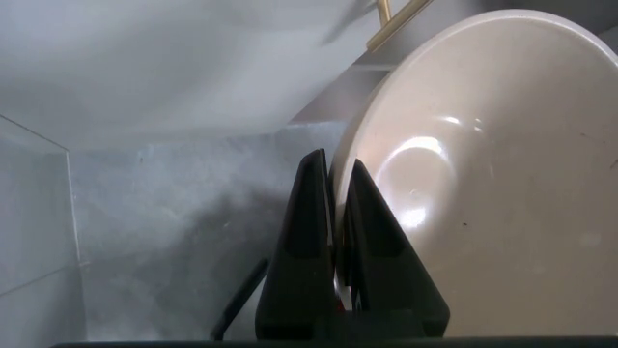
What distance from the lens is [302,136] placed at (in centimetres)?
83.2

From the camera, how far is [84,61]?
0.249 m

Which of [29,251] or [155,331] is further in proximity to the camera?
[155,331]

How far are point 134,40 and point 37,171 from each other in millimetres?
420

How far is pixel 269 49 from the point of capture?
0.950 feet

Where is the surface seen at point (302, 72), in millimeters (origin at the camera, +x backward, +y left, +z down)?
(-371, 7, -124)

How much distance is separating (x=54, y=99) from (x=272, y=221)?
53.9 centimetres

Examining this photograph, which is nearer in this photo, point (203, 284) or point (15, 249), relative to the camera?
point (15, 249)

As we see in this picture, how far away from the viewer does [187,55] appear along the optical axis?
0.886 ft

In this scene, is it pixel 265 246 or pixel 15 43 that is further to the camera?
pixel 265 246

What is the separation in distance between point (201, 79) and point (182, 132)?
247 millimetres

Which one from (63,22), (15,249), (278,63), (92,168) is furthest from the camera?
(92,168)

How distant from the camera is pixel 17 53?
22.2cm

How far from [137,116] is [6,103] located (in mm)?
131

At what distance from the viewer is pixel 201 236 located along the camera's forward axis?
28.43 inches

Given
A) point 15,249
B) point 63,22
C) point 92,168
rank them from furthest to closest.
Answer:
point 92,168 → point 15,249 → point 63,22

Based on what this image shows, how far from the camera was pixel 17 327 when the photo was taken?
15.87 inches

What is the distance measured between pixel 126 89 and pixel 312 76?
0.680 ft

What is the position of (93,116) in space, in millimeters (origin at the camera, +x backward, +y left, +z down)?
(-382, 266, -76)

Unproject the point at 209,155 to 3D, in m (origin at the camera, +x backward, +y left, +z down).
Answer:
(-0.739, 0.235, -0.054)

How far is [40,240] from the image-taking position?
1.595 feet

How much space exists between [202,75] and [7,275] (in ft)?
1.187

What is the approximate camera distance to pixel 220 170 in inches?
29.39
